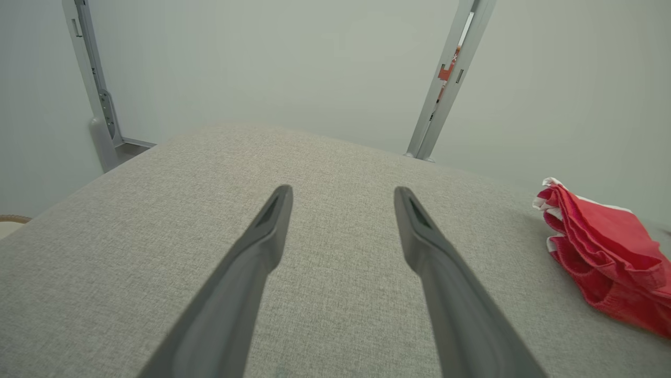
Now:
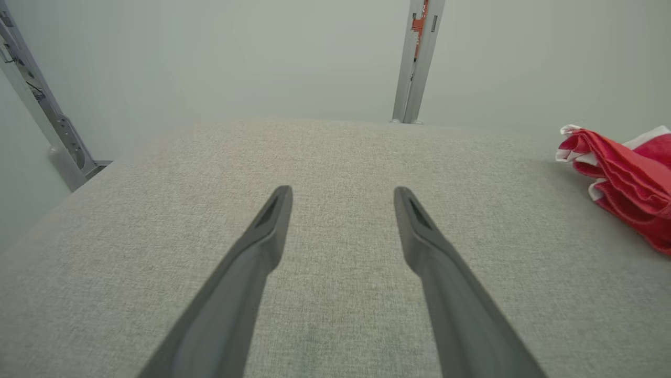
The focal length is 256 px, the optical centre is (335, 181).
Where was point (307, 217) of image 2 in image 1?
[331, 222]
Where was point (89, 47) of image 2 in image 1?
[147, 36]
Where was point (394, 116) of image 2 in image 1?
[408, 150]
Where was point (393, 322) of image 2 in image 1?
[394, 318]
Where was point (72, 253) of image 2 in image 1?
[129, 214]
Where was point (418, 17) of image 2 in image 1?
[446, 67]
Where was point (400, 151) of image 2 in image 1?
[414, 183]
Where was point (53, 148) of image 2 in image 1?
[95, 118]
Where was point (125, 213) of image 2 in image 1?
[176, 190]
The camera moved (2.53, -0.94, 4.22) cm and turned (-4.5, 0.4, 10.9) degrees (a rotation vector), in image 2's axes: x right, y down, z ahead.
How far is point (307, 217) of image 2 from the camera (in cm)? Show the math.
Same point in image 1: (331, 222)
Lens distortion: small
Corrected for the turn = (331, 222) rotated by (4.5, -0.4, -10.9) degrees = (335, 202)
Parallax in x = 335 - 307 = 28 px
Pixels from centre = 335 - 335 = 0 px
Depth = (focal length * move right - pixels from centre * move ahead) / parallax = (256 * 2.53 - 0 * 4.22) / 28 = (647.68 - 0) / 28 = 647.68 / 28 = 23.1 cm
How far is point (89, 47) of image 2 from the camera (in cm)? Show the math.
Same point in image 1: (147, 36)
Lens distortion: too large to triangulate
Estimated depth ≈ 61.5 cm
